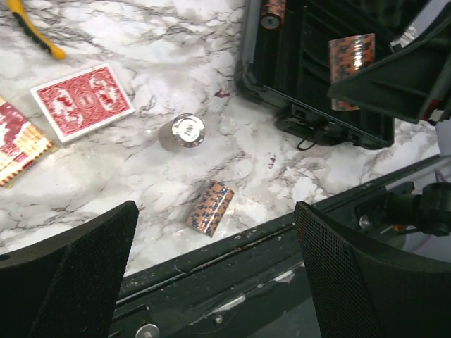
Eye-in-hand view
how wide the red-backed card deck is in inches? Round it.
3 inches

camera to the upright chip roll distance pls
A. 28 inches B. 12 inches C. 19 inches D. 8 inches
B

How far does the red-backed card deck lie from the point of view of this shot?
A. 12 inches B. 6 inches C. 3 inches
A

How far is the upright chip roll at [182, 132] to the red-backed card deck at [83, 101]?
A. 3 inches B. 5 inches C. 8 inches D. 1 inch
B

